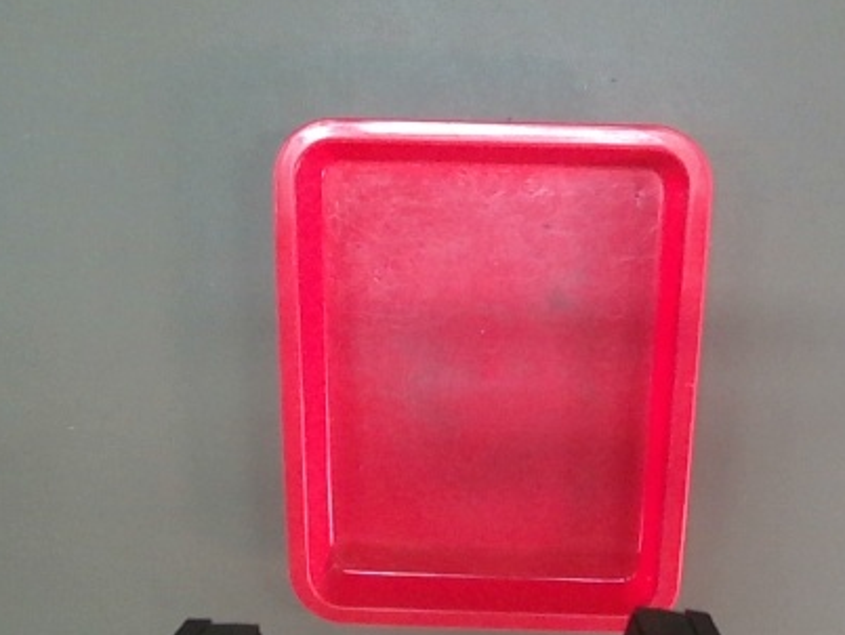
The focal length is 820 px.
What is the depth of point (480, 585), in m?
0.57
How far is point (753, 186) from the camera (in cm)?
51.3
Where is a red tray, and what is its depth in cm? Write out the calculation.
Location: (490, 284)
Edges: (482, 627), (494, 125)
Apparent span = √((494 - 482)² + (627 - 125)²) = 502 px
Real span ≈ 33.2 cm
Depth = focal length × real span / apparent span = 820 × 33.2 / 502 = 54.2 cm
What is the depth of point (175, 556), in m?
0.58
